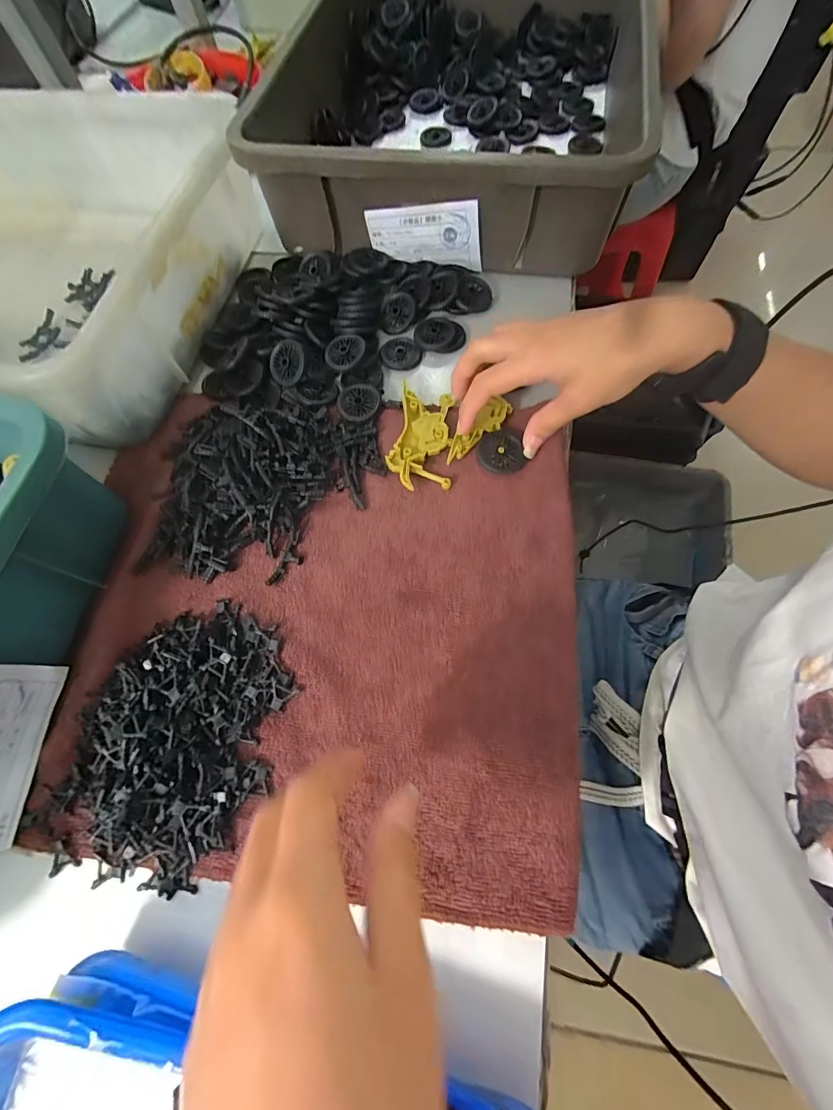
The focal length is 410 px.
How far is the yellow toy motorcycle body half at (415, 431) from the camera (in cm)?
33.1
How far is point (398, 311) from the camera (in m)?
0.384
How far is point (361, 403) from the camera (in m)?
0.345
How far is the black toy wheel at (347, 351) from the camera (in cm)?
36.0
